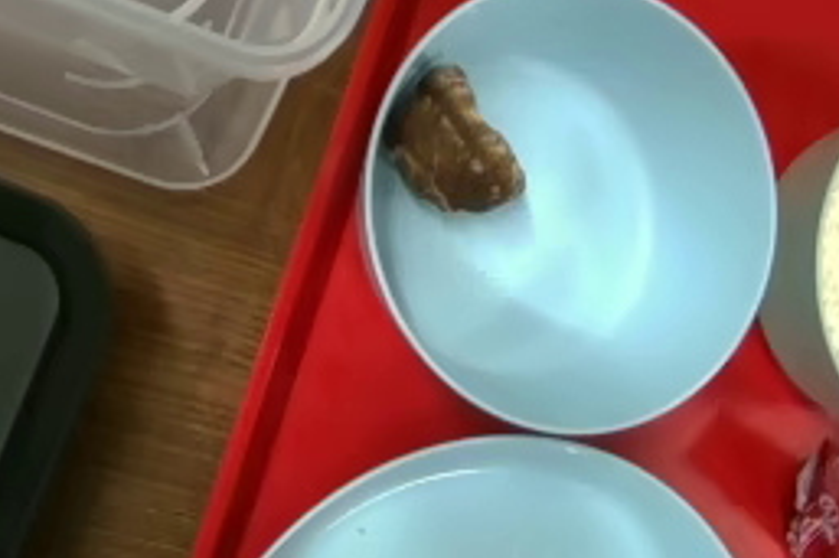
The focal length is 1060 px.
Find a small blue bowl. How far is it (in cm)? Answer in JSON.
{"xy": [576, 295], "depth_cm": 32.3}
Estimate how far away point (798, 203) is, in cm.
32.1
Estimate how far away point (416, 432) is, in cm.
31.0
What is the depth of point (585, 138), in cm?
32.5
